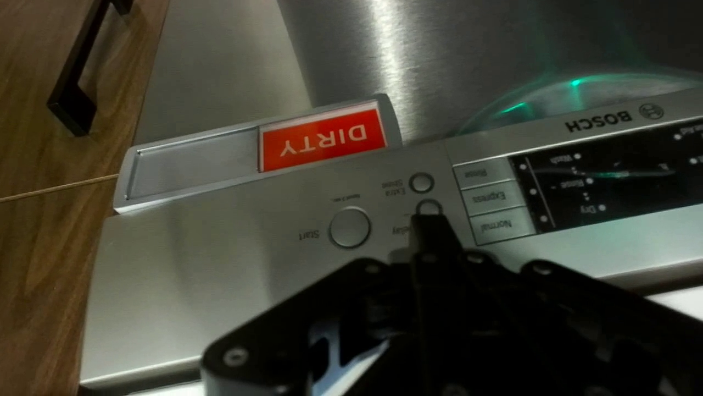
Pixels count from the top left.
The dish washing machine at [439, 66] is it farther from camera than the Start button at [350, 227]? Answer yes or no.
Yes
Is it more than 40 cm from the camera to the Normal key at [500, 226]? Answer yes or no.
No
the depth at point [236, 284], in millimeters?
About 202 mm
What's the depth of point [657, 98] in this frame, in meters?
About 0.220 m
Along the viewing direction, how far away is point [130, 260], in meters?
About 0.219 m
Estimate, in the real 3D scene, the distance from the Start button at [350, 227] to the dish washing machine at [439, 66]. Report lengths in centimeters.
About 14.7 cm
